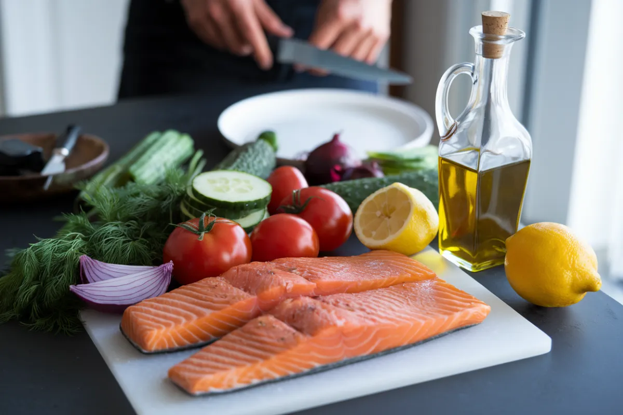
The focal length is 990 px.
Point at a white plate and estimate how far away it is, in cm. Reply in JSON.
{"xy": [326, 121], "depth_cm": 123.7}
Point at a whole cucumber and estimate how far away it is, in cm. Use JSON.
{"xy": [376, 183], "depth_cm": 96.0}
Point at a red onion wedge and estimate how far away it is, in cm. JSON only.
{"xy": [125, 289], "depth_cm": 78.6}
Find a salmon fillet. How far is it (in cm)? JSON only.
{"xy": [328, 334], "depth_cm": 72.0}
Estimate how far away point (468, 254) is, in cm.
86.4
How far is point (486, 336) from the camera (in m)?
0.768
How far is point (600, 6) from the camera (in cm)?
134.5
